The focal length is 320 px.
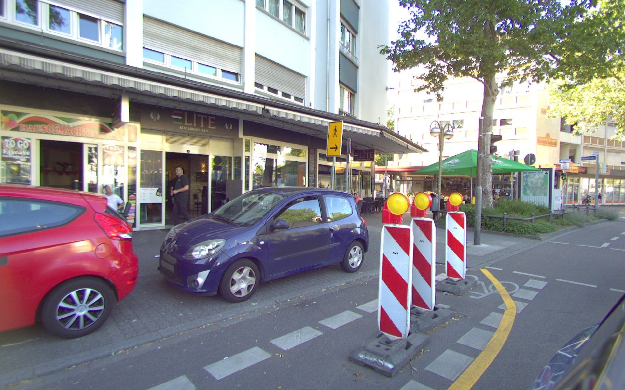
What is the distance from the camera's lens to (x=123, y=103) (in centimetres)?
722

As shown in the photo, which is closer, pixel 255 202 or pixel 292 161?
pixel 255 202

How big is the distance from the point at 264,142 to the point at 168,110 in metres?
3.39

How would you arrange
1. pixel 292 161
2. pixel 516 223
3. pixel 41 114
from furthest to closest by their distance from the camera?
pixel 292 161, pixel 516 223, pixel 41 114

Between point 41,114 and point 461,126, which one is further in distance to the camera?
point 461,126

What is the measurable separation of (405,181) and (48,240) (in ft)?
127

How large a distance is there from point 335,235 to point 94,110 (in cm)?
685

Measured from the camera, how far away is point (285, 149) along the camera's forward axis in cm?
1304

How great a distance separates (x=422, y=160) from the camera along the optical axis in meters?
33.6

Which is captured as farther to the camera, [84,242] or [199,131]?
[199,131]

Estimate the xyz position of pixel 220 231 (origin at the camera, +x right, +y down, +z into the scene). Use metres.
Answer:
(-1.17, 0.52, 4.30)

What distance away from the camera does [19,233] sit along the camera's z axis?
9.47ft

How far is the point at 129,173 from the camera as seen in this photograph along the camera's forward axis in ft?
28.1

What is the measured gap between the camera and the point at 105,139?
8.22 metres

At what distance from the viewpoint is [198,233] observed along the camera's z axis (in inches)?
171

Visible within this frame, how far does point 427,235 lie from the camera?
990 cm

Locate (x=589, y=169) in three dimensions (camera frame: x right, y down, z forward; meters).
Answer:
(25.16, -1.91, 28.93)

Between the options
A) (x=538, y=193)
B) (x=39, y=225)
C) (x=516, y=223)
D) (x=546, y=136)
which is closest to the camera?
(x=39, y=225)

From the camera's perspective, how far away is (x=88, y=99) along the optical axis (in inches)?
314

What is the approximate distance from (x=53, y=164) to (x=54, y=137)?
5.56 meters

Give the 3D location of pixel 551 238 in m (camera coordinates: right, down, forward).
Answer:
(7.39, 1.37, 9.82)

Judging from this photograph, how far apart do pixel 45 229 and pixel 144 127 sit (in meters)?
7.10

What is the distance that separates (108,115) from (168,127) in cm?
147
